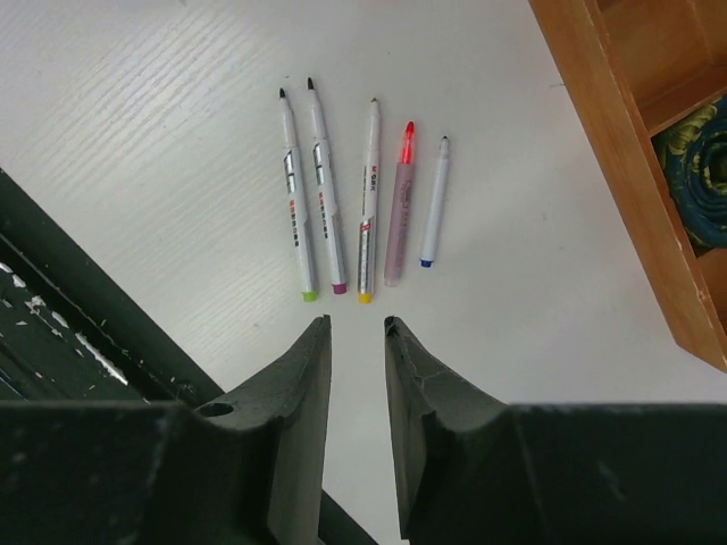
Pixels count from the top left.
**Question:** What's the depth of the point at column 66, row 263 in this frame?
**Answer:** Depth: 29 centimetres.

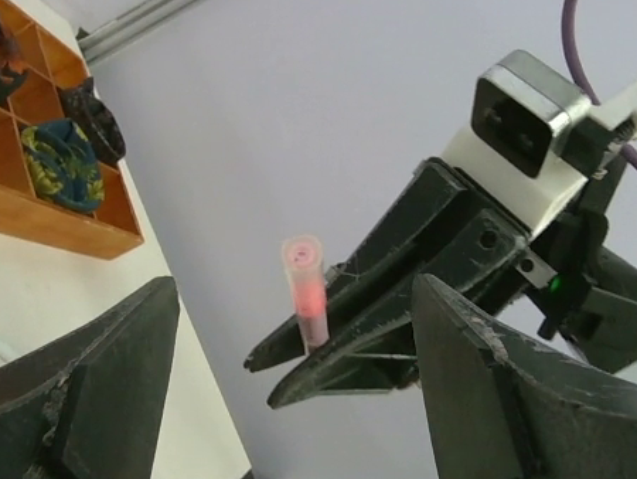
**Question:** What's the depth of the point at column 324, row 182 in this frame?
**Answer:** Depth: 79 centimetres.

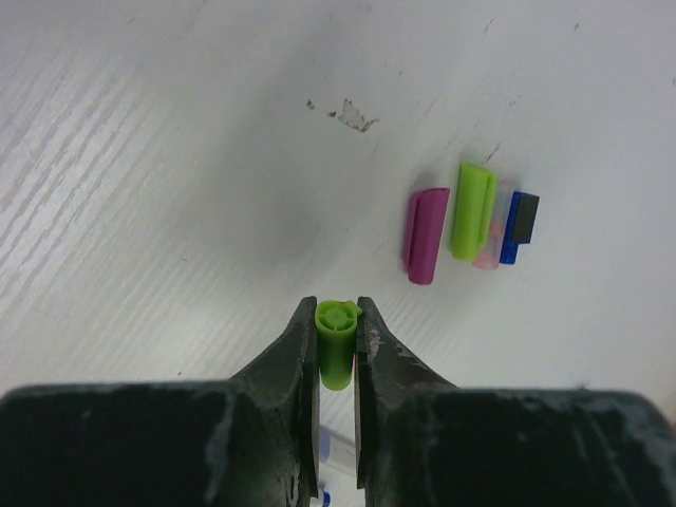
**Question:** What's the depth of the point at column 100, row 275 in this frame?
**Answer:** Depth: 14 centimetres.

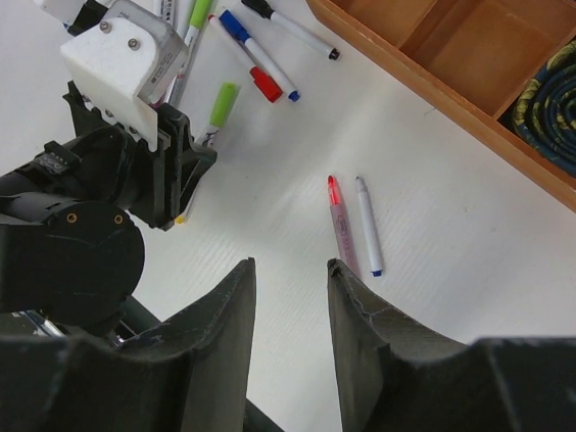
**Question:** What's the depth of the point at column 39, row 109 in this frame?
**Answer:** Depth: 45 centimetres.

